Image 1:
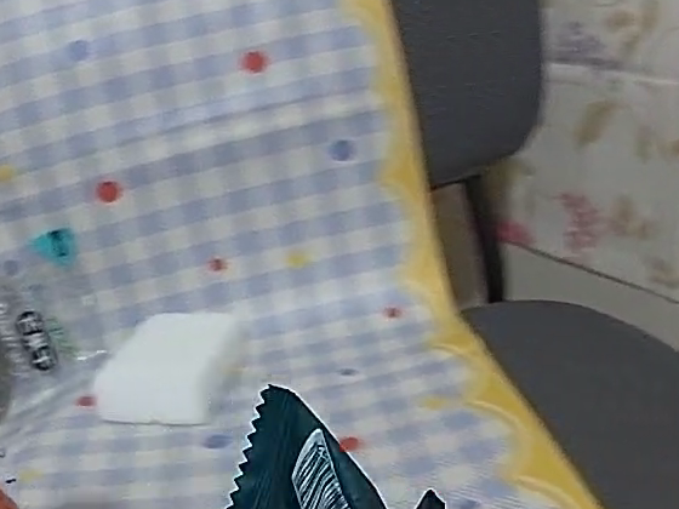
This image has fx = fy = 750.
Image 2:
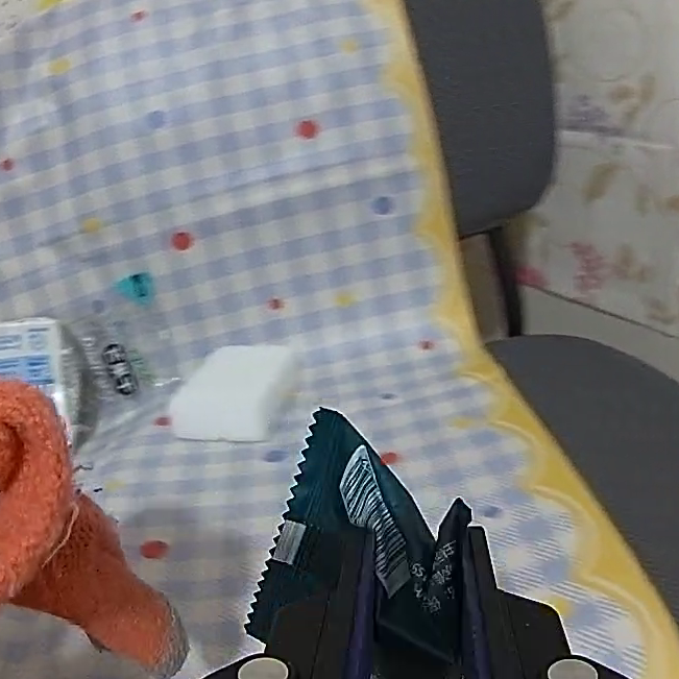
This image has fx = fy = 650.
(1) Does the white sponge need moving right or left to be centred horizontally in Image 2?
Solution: Right
